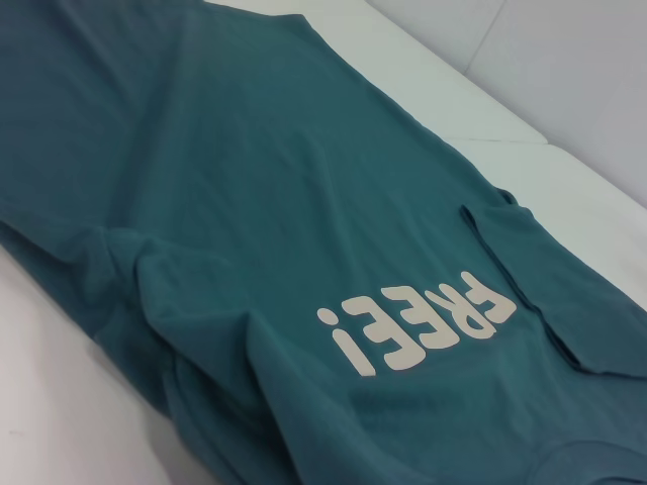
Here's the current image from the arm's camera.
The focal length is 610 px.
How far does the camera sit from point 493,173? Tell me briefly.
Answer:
Looks like 67.9 centimetres.
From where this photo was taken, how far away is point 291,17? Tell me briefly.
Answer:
Looks like 80.2 centimetres.
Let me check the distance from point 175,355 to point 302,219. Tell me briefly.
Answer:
Roughly 17.9 centimetres in a straight line.
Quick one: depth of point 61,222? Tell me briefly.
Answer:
Somewhere near 30.9 centimetres.
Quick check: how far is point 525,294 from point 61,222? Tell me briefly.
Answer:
~32.9 centimetres
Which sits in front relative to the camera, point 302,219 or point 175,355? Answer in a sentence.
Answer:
Point 175,355 is the nearer one.
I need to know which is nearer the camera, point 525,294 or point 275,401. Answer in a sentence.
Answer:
The closer one is point 275,401.
